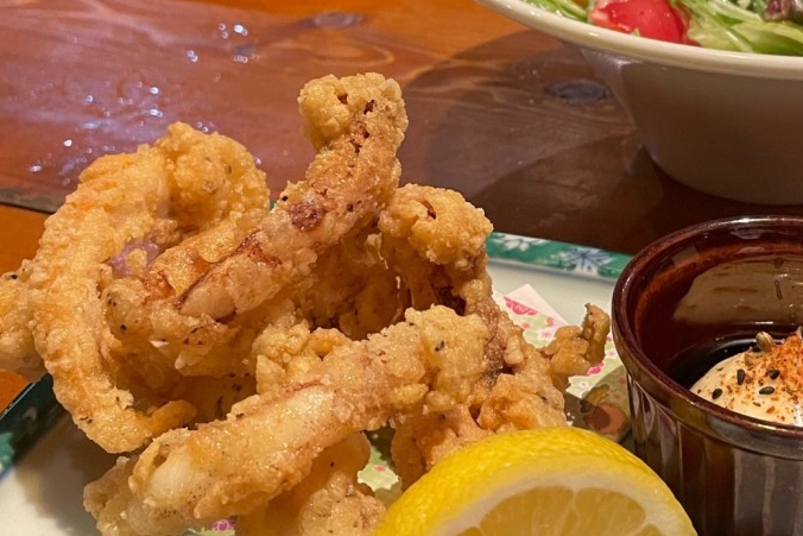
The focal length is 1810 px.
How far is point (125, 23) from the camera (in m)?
0.61
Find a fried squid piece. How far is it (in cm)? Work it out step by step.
Position in the image: (274, 433)
Edge pixels: (99, 528), (479, 323)
Apparent span = √((479 − 99)² + (528 − 323)²) = 432 px
Actual span ≈ 8.2 cm
Depth = focal length × actual span / apparent span = 1810 × 8.2 / 432 = 34.4 cm
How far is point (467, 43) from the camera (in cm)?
59.1
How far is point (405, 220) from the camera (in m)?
0.37
